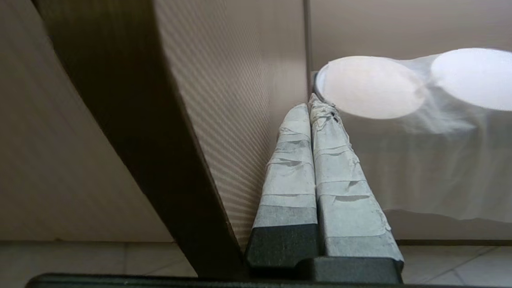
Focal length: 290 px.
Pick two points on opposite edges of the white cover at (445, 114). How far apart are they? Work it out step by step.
Actual size ≈ 41.1 cm
Edge pixels: (443, 54), (451, 216)
Size in the image = √((451 − 443)² + (216 − 54)²) = 162 px
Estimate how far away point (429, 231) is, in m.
0.81
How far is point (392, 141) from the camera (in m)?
0.60
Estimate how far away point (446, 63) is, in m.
0.70
